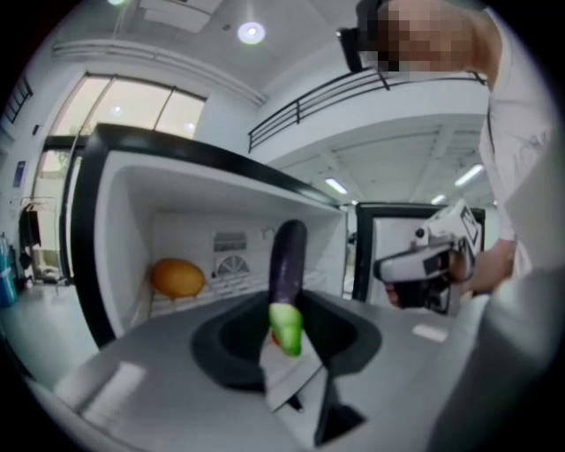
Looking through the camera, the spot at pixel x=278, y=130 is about 2.34 m away.
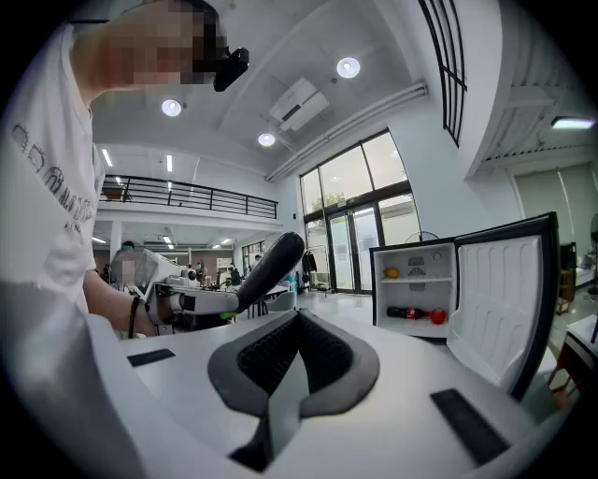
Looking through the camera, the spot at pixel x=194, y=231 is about 4.17 m away.
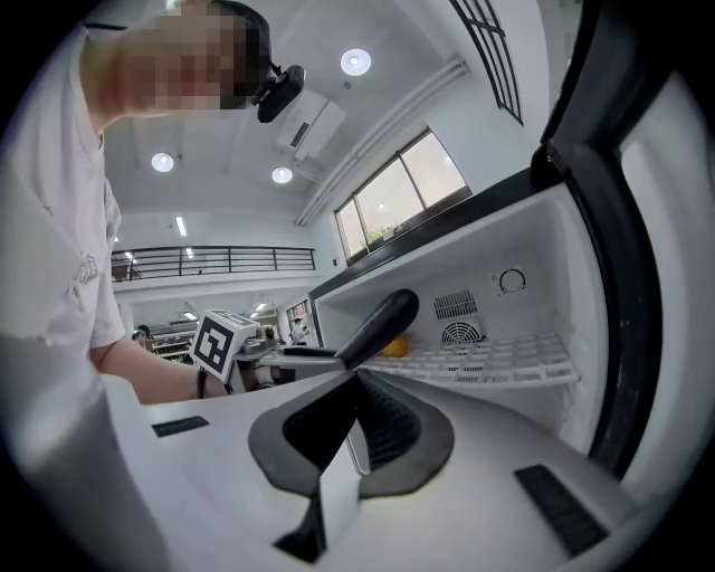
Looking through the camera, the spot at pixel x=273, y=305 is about 5.70 m away.
